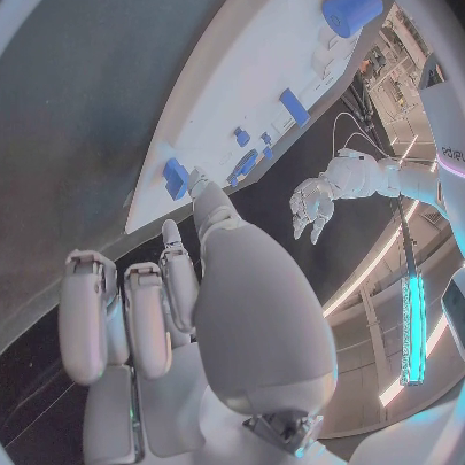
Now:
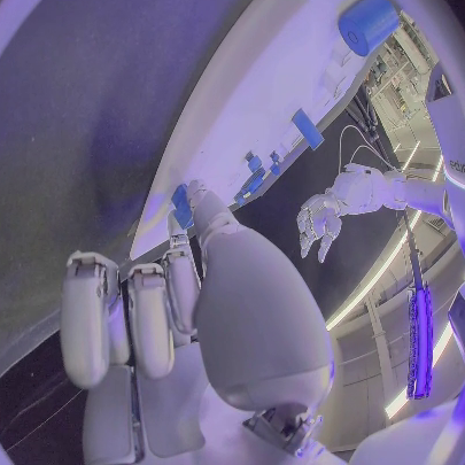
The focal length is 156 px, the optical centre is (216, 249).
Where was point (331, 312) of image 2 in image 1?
[325, 300]
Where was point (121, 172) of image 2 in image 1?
[118, 140]
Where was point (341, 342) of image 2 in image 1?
[335, 330]
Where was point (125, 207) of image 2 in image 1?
[121, 175]
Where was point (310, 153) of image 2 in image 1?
[303, 139]
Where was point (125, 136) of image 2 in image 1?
[123, 105]
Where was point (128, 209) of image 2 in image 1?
[123, 178]
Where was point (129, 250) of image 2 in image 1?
[124, 224]
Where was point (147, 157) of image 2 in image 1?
[142, 127]
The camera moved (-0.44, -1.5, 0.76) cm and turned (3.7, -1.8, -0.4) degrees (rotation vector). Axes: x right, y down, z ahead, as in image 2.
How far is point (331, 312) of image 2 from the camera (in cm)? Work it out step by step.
Same point in image 1: (325, 300)
Lens distortion: too large to triangulate
Depth ≈ 109.2 cm
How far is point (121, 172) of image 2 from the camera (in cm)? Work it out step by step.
Same point in image 1: (118, 140)
Lens distortion: too large to triangulate
Depth ≈ 7.3 cm
